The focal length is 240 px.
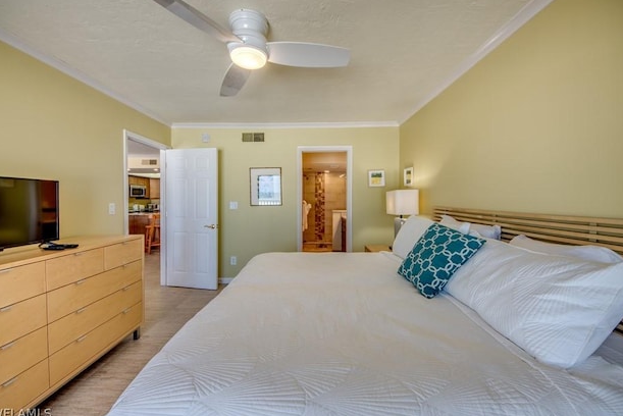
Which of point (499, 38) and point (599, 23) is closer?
point (599, 23)

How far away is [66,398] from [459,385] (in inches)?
89.7

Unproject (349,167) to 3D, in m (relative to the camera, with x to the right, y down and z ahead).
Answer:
(0.57, -0.62, 3.70)

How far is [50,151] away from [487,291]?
3.08m

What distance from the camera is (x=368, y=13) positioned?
4.78 feet

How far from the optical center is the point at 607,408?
0.70 meters

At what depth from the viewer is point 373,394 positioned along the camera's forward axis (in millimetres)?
701

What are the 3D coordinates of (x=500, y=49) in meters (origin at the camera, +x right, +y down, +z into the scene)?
(1.31, -1.10, 1.70)

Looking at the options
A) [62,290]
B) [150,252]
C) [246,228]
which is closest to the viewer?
[62,290]

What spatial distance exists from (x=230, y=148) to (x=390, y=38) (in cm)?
266

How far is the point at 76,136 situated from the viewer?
2089 mm

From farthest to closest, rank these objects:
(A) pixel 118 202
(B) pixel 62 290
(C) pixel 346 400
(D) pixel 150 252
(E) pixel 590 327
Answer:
(D) pixel 150 252 > (A) pixel 118 202 > (B) pixel 62 290 > (E) pixel 590 327 > (C) pixel 346 400

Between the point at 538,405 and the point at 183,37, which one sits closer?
the point at 538,405

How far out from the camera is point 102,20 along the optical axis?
1483mm

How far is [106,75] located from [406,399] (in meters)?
3.13

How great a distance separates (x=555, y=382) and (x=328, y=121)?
334 cm

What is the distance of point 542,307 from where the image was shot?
2.94ft

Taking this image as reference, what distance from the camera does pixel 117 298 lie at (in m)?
1.95

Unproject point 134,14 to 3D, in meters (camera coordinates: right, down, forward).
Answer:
(-1.09, -1.18, 1.44)

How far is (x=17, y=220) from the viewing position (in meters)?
1.46

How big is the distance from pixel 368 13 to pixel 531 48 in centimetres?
100

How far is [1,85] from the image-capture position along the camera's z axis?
156 cm

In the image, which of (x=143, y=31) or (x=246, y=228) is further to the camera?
(x=246, y=228)
